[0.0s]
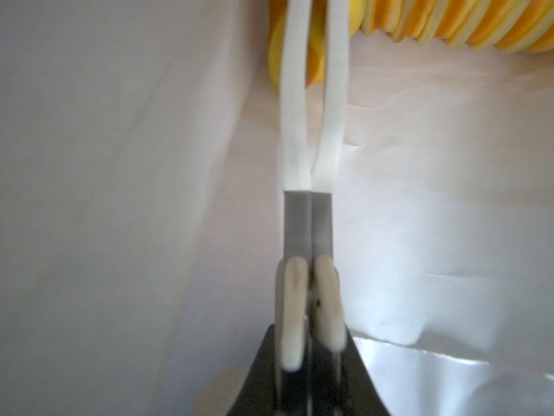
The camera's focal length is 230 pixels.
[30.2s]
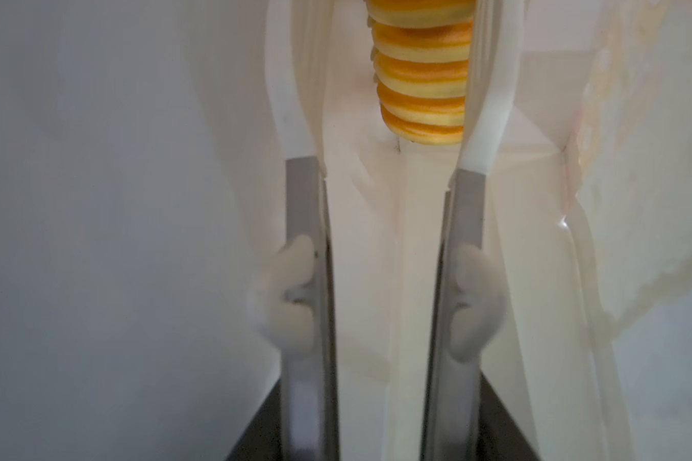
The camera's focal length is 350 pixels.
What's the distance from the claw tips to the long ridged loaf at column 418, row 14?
Around 11.9 cm, I'd say.
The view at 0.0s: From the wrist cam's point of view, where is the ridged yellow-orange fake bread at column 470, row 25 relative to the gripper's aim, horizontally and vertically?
You'd go 11.6 cm to the right and 11.9 cm up.
